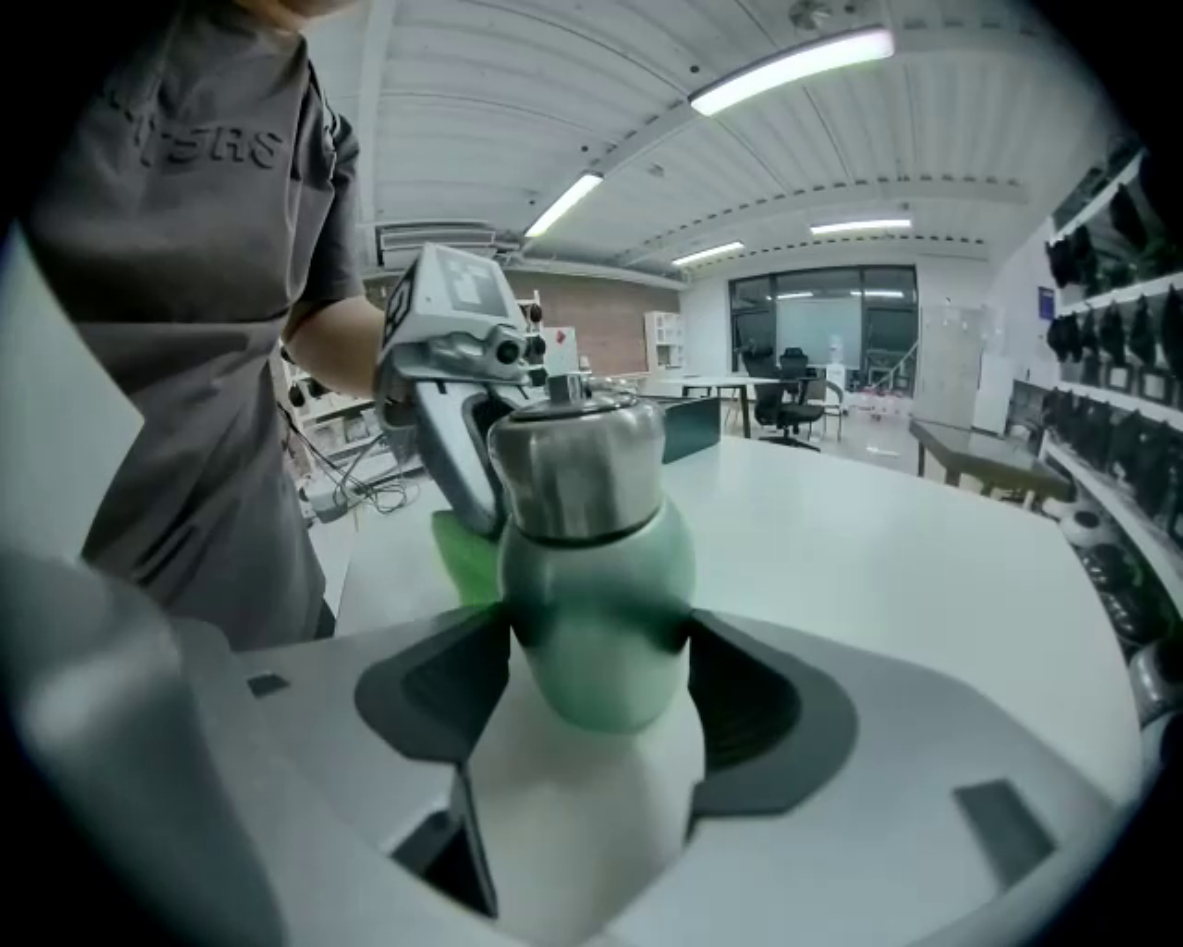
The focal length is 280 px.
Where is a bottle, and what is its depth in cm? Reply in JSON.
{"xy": [594, 557], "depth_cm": 6.5}
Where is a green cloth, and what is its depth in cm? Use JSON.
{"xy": [470, 557], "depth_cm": 14.6}
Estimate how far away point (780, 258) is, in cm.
374.1
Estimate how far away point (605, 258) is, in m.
4.280
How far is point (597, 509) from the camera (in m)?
0.063
